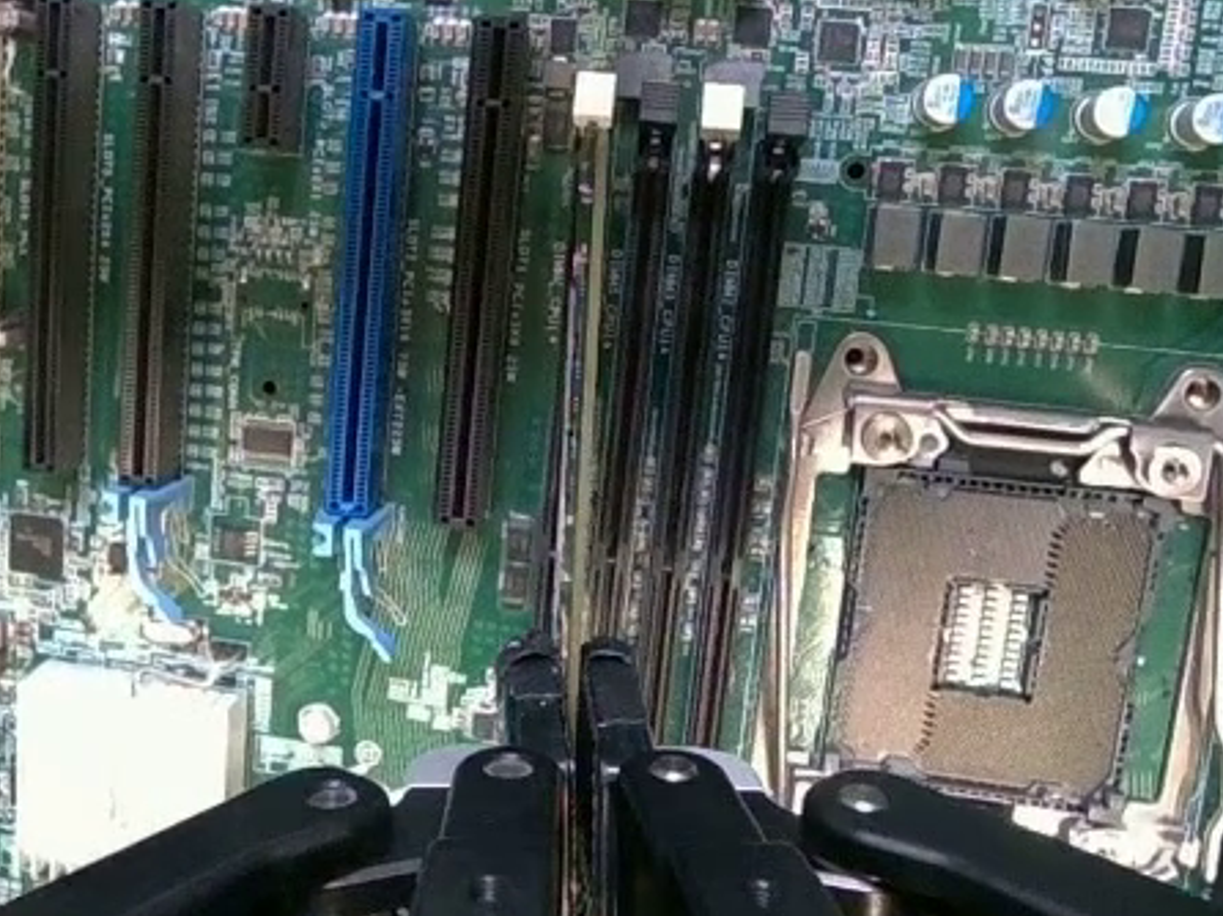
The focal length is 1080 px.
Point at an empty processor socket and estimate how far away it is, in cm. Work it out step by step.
Pixel: (1013, 596)
Edges: (849, 614), (1125, 658)
Apparent span = sqrt((1125 - 849)^2 + (658 - 614)^2) = 279 px
True span: about 4.7 cm
Depth = focal length * true span / apparent span = 1080 * 4.7 / 279 = 18.2 cm
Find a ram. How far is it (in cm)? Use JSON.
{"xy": [568, 514], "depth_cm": 19.9}
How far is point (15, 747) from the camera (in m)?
0.211
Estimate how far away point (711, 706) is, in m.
0.198
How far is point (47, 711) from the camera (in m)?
0.210
